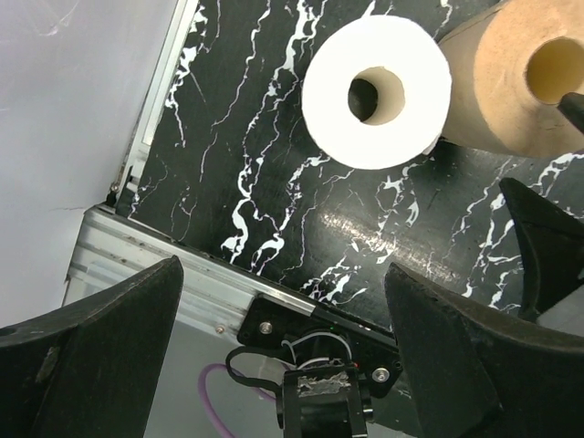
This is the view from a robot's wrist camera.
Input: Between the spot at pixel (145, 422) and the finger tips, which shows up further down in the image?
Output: the spot at pixel (145, 422)
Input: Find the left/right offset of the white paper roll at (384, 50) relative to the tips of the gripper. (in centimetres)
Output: right by 6.8 centimetres
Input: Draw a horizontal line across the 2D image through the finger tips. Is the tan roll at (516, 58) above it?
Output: yes
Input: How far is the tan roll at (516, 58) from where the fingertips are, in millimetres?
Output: 219 millimetres
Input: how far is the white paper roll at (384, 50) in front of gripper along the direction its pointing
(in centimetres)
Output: 16.3 centimetres
